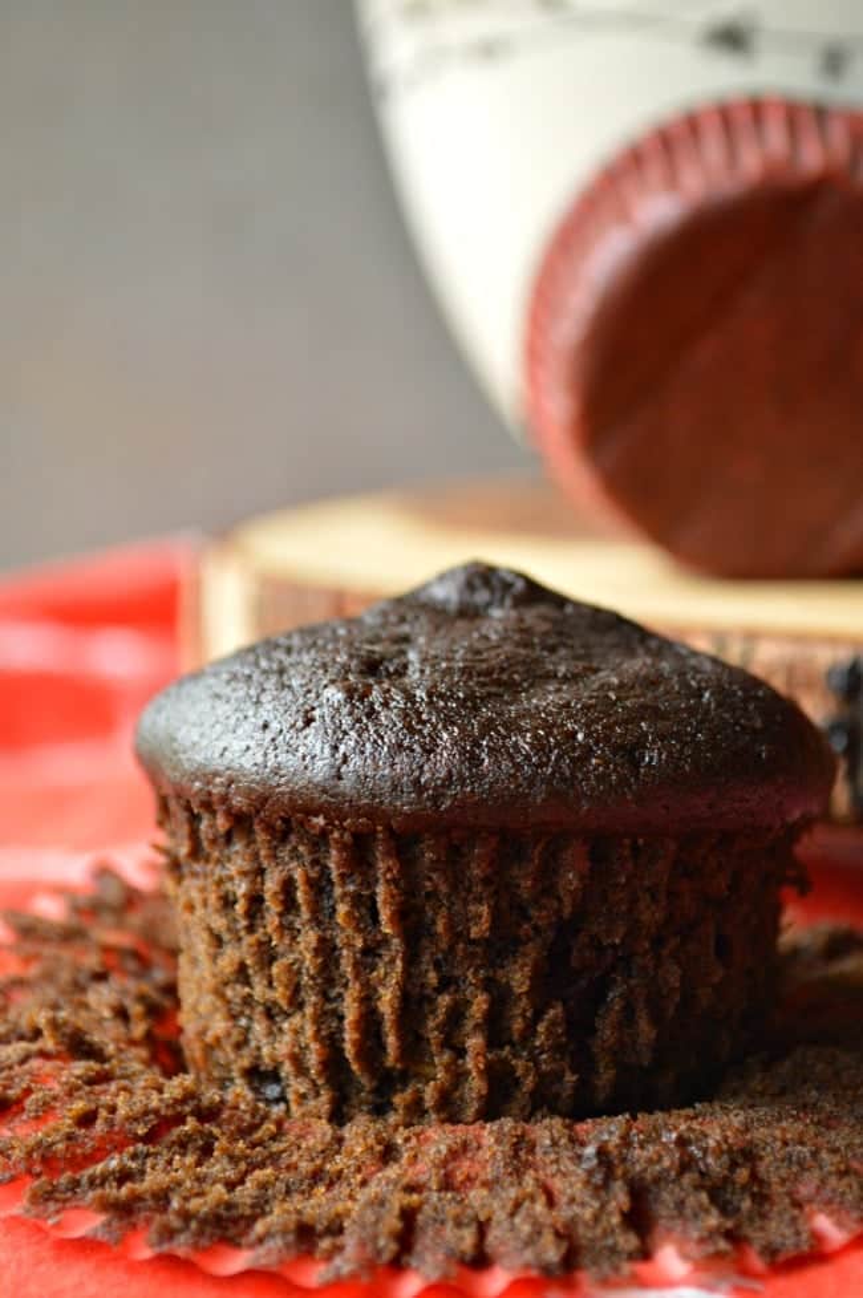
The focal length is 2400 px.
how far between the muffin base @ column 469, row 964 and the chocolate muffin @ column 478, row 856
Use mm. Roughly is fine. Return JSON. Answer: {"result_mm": 12}
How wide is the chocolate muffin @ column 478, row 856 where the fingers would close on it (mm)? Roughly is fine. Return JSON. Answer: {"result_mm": 65}
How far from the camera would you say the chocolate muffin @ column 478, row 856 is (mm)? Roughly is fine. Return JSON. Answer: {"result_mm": 243}
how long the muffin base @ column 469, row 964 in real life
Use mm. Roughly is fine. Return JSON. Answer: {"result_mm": 61}
